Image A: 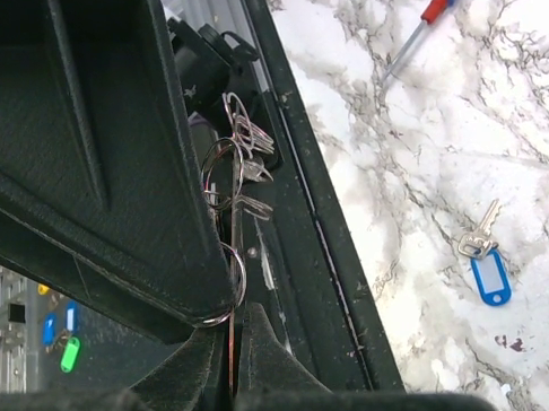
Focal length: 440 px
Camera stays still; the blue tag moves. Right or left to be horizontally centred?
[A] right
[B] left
B
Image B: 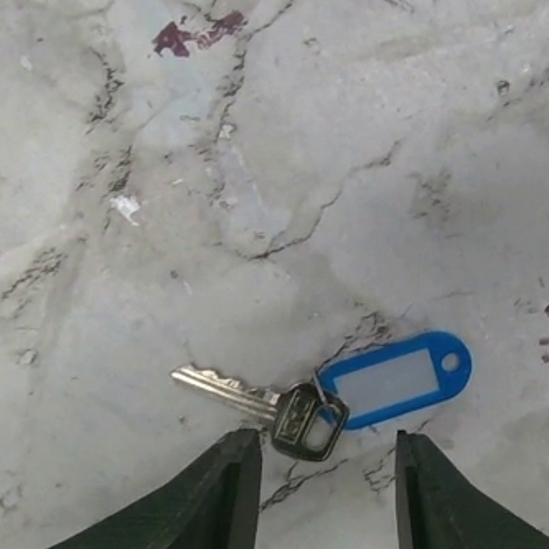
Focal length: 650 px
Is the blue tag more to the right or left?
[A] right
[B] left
A
